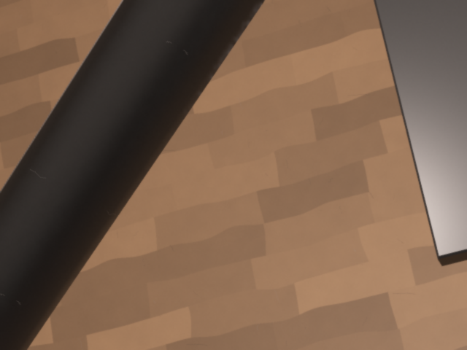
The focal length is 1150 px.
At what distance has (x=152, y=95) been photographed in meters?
0.427

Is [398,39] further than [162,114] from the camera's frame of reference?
Yes

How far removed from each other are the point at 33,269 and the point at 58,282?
0.045 feet

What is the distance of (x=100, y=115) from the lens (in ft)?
1.412

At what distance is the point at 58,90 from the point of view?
192.8 centimetres

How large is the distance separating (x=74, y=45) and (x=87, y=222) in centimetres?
153.2

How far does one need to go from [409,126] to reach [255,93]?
85.1 centimetres

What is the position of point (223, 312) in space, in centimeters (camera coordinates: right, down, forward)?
(-1.5, 20.5, 171.6)

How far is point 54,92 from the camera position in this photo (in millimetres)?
1930

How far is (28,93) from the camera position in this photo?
76.59 inches

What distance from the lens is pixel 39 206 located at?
0.443 metres

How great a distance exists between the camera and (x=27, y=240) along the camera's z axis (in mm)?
447

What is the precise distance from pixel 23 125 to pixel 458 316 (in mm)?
791

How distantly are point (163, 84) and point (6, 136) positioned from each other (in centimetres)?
154.8

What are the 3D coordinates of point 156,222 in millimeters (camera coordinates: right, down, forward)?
(-120, 75, 1796)

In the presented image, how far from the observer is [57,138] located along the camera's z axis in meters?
0.439

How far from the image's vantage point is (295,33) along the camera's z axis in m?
1.823

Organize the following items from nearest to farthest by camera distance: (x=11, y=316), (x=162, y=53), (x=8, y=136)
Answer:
(x=162, y=53) → (x=11, y=316) → (x=8, y=136)

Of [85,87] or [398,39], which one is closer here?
[85,87]

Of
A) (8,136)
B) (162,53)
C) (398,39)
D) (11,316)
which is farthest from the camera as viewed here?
(8,136)

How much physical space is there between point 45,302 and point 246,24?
0.138 meters

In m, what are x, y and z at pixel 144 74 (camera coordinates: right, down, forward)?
(-0.033, -0.037, 0.424)
